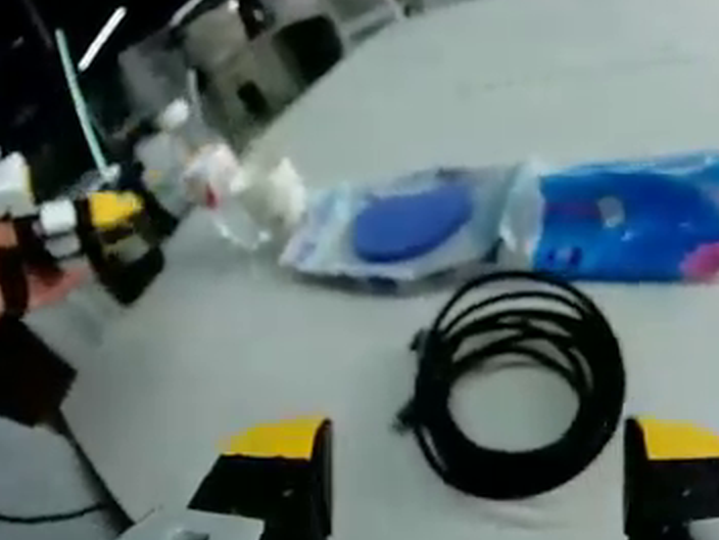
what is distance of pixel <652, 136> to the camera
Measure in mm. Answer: 272 mm
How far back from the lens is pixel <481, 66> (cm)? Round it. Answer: 53 cm
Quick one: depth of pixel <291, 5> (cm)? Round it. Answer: 287 cm
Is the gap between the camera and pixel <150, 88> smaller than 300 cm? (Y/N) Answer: N
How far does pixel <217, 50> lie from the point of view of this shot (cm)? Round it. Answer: 385 cm
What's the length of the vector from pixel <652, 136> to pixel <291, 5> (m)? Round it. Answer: 3.32 m
